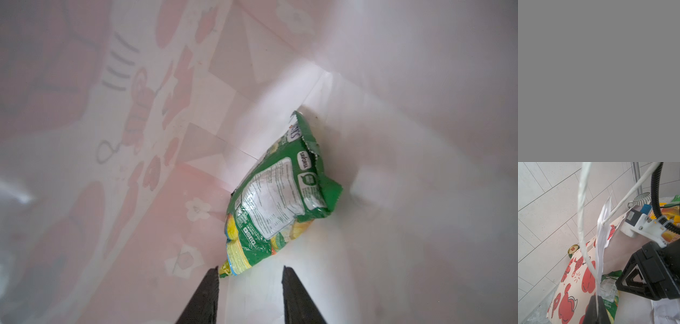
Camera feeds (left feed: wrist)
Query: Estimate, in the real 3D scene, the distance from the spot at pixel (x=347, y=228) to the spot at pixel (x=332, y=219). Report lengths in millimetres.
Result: 16 mm
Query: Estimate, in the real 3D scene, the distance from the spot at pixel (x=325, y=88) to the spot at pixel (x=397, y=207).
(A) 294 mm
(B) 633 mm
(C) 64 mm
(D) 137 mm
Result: (D)
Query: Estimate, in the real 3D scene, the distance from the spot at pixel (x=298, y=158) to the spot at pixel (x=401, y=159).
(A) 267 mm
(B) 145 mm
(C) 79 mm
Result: (C)
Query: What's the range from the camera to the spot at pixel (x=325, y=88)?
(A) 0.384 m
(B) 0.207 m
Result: (B)
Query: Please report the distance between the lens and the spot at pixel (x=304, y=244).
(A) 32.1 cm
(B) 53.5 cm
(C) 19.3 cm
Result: (C)
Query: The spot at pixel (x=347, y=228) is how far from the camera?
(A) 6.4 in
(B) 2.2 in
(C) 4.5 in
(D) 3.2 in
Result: (A)
